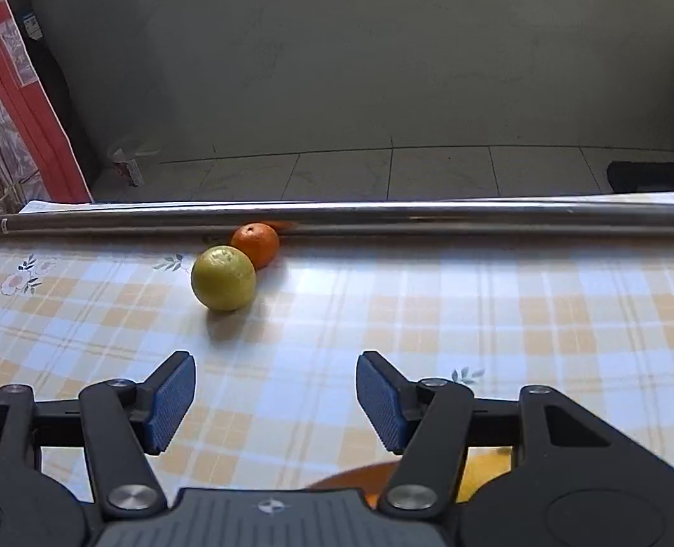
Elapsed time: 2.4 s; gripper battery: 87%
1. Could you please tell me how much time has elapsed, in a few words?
2.4 seconds
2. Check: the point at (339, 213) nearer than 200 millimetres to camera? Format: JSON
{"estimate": false}
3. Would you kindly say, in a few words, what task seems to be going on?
Probably picking up fruit
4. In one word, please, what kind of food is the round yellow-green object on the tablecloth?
Fruit
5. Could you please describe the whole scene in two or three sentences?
A black two-fingered gripper with blue pads reaches over a table covered with a checked, floral-patterned cloth. A yellow-green round fruit and a smaller orange fruit sit together near a shiny metal rail at the table's far edge, and part of an orange-brown container with something yellow shows beneath the gripper. Beyond the table there are a tiled floor and a plain grey wall.
